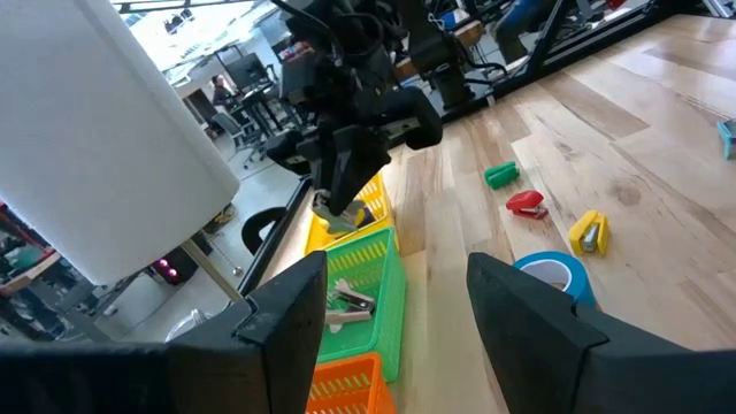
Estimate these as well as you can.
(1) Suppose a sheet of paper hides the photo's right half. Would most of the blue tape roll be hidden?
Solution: yes
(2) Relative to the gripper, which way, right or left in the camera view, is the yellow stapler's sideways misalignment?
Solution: right
